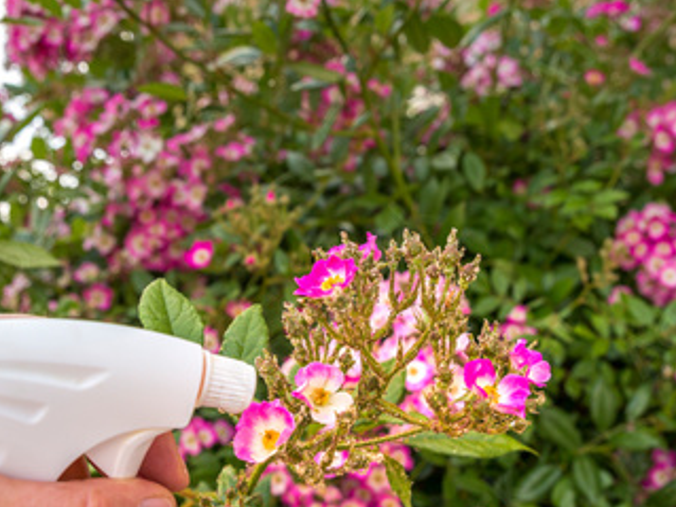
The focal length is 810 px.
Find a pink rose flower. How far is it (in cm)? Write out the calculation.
Position in the image: (261, 431)
Opposite edges: (240, 459), (285, 406)
Apparent span = √((285 - 240)² + (459 - 406)²) = 70 px
Real span ≈ 2.1 cm
Depth = focal length × real span / apparent span = 810 × 2.1 / 70 = 24.3 cm
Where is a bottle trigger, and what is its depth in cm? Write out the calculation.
Position in the image: (121, 452)
Opposite edges: (96, 465), (164, 431)
Apparent span = √((164 - 96)² + (465 - 431)²) = 76 px
Real span ≈ 2.4 cm
Depth = focal length × real span / apparent span = 810 × 2.4 / 76 = 25.6 cm
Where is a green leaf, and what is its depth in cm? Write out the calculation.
Position in the image: (469, 444)
Opposite edges: (407, 442), (532, 450)
Apparent span = √((532 - 407)² + (450 - 442)²) = 125 px
Real span ≈ 4.3 cm
Depth = focal length × real span / apparent span = 810 × 4.3 / 125 = 27.9 cm
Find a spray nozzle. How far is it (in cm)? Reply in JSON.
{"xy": [75, 391], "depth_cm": 23.8}
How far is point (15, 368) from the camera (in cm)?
23.4
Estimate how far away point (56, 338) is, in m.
0.23
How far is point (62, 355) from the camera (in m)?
0.23
